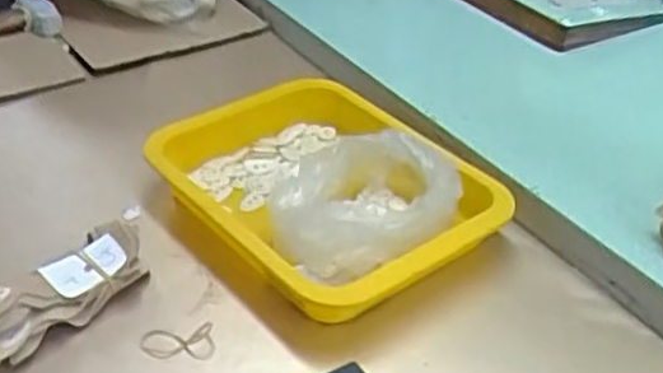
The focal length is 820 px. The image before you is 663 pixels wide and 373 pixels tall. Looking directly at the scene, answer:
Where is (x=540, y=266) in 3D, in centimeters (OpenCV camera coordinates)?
(15.7, 6.0, 61.0)

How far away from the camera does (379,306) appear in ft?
1.82

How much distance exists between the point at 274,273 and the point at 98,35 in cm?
44.0

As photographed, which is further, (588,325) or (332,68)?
(332,68)

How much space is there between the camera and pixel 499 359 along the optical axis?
1.740 feet

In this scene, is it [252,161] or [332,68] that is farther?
[332,68]

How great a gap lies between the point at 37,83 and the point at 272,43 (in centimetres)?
24.2

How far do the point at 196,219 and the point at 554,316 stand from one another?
0.879 ft

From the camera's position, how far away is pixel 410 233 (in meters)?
0.57

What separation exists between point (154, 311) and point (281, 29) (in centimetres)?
40.4

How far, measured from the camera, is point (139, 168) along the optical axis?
0.66 meters

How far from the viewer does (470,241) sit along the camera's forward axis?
0.59m

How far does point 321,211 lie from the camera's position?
57.3 centimetres

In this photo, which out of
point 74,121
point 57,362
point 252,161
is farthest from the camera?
point 74,121

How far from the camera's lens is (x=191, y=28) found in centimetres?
86.8

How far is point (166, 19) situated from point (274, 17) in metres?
0.11

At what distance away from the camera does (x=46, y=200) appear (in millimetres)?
682

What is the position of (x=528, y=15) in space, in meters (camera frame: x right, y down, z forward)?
(0.214, -0.185, 0.888)

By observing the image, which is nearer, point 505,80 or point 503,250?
point 503,250

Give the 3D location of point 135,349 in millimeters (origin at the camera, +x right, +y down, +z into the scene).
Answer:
(-127, 106, 541)

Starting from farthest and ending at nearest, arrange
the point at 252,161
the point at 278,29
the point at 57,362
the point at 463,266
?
1. the point at 278,29
2. the point at 252,161
3. the point at 463,266
4. the point at 57,362

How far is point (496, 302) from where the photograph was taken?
0.57 m

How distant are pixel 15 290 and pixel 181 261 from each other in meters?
0.12
